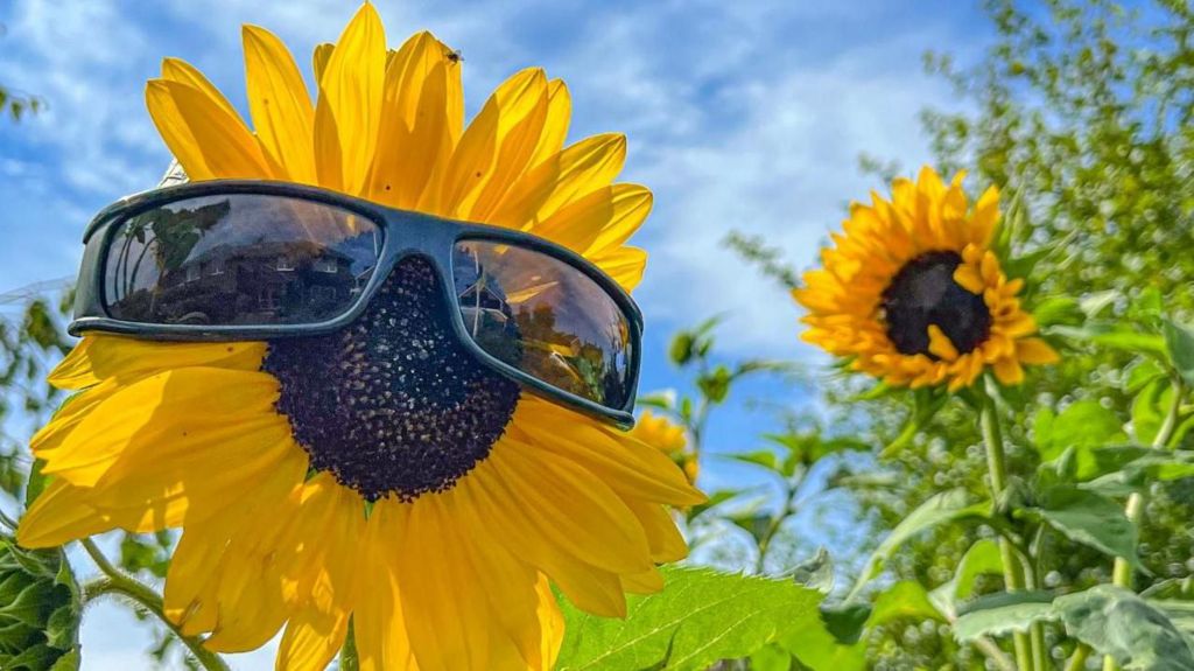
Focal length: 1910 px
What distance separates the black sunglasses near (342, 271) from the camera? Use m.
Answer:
I'd estimate 0.480 m.
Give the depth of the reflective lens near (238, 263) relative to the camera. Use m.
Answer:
It's 0.471 m away.
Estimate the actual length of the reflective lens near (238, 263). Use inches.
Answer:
It measures roughly 2.7 in.
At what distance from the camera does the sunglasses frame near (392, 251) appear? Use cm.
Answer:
The sunglasses frame near (392, 251) sits about 48.4 cm away.
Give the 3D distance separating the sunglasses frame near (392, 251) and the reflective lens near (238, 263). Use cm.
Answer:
Looks like 3.9 cm.
